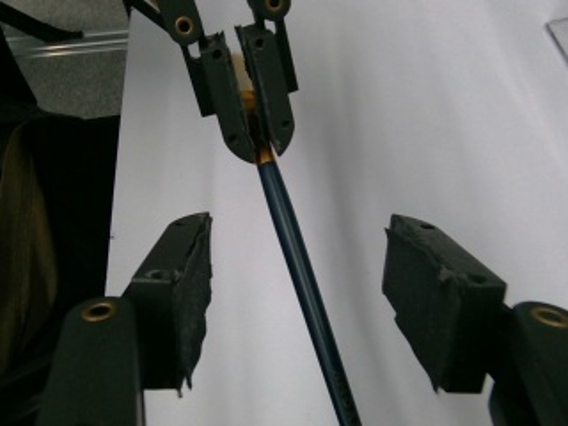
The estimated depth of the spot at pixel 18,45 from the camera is 1.058 m.
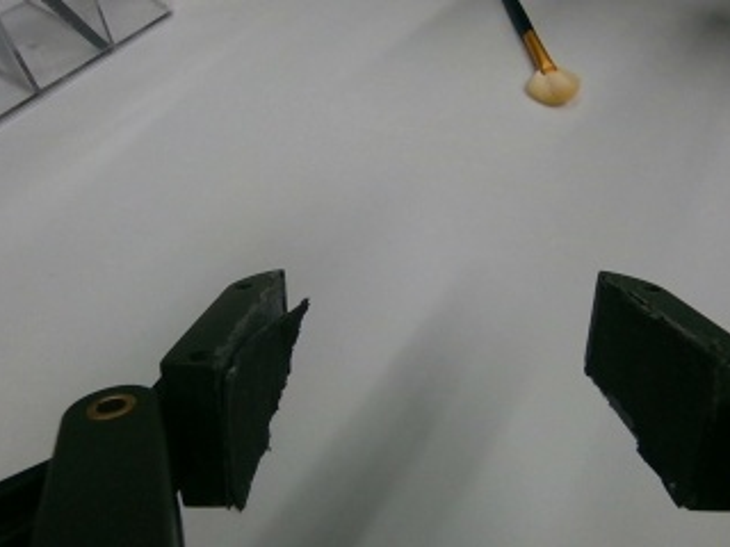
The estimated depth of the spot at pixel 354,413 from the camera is 0.164 m.
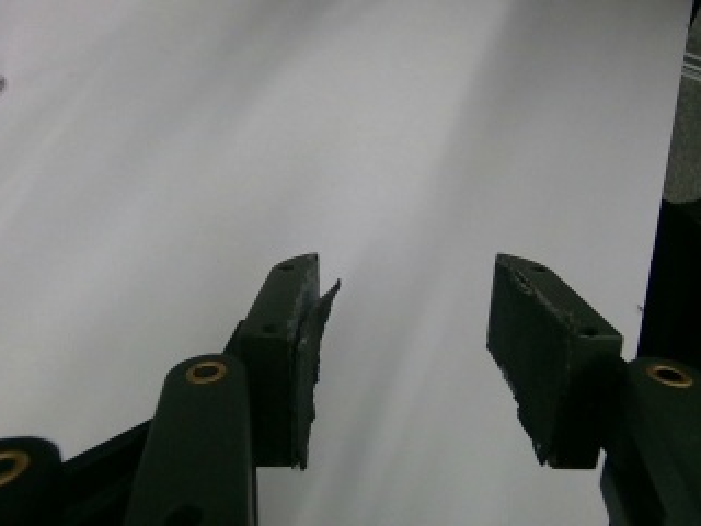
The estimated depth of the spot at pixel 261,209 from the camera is 0.219 m.
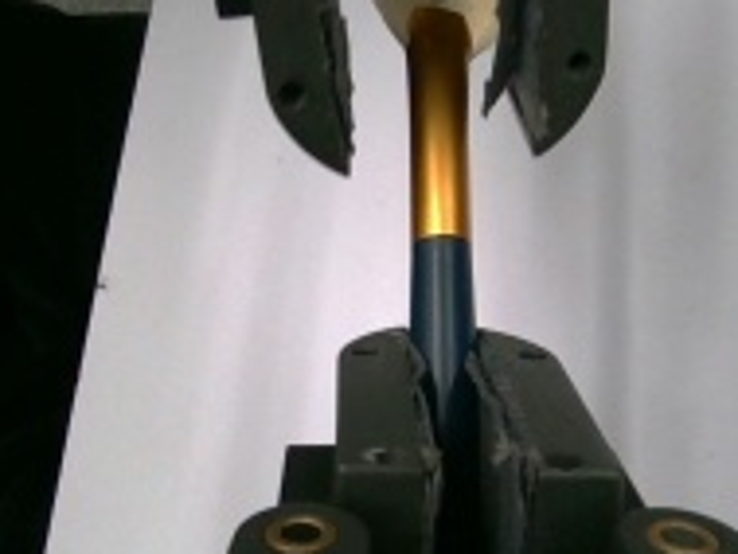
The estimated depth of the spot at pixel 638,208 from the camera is 0.220 m.
